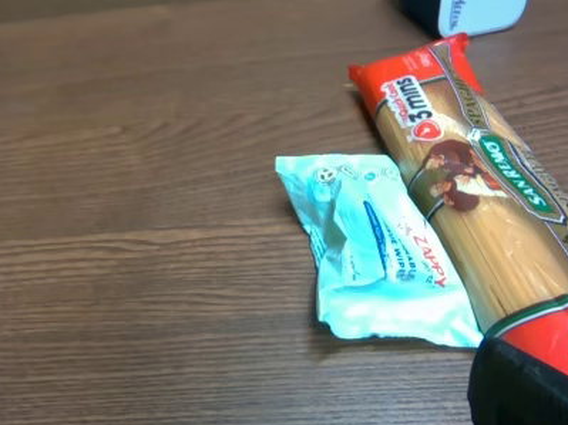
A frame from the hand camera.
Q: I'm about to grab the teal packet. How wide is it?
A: 6.8 cm
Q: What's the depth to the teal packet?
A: 23.3 cm
